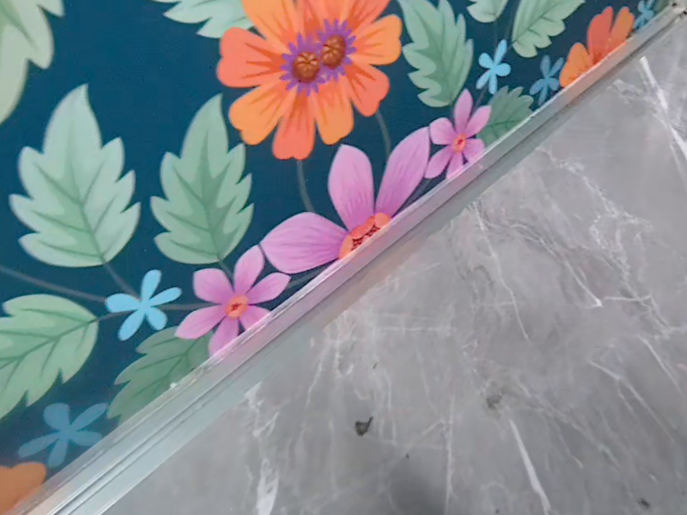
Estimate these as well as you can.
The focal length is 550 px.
The real-world distance between point (617,485) and point (654,371) is approximately 5cm.
From where the picture was taken, point (654,371) is about 20cm away.
Judging by eye, point (516,320) is 23cm from the camera.
The actual distance between point (377,512) and point (610,400) is close to 9cm.
The distance from the camera to point (223,482) is 22cm.
The distance between the lens and point (377,512) is 19cm.
